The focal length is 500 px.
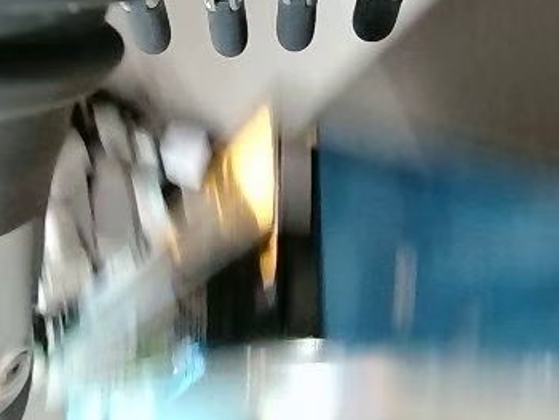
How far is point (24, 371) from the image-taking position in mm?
195

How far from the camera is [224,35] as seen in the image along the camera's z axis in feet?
0.622

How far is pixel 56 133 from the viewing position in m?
0.104

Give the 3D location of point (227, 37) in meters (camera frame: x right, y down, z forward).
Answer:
(-0.020, -0.067, 0.192)

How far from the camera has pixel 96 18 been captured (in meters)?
0.073

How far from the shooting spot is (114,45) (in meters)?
0.077

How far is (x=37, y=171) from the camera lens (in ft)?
0.340

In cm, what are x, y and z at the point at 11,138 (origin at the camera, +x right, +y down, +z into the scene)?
(-4.4, -1.2, 8.0)

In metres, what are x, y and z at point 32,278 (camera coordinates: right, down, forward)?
(-0.073, 0.020, 0.143)

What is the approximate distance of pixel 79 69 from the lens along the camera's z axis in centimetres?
7.1

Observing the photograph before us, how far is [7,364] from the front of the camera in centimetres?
17.1

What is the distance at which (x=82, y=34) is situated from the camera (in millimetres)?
71
